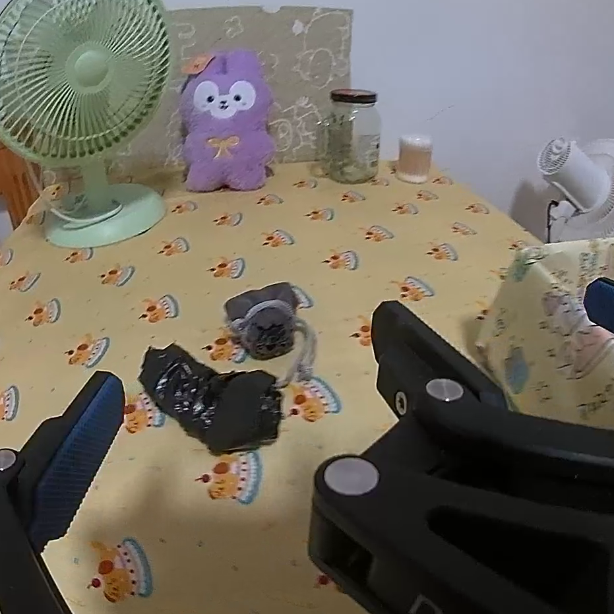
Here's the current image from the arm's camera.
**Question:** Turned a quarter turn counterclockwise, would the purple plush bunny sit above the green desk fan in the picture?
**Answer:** yes

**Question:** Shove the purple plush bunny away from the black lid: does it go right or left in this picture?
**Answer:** left

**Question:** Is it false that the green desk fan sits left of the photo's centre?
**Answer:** no

